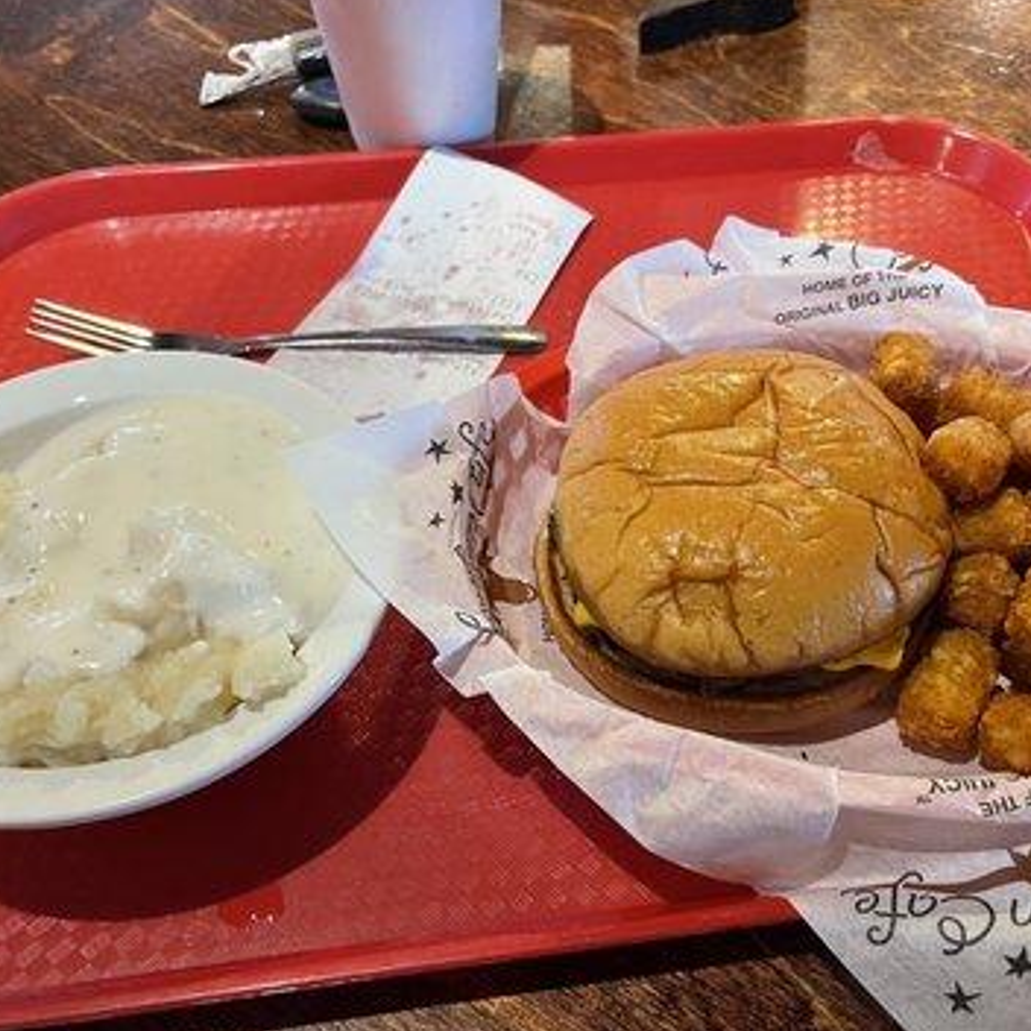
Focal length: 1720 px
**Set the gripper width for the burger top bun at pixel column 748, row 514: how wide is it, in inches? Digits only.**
4.5

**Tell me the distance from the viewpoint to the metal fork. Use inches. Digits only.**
24.9

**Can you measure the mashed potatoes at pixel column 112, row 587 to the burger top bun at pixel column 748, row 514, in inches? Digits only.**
7.3

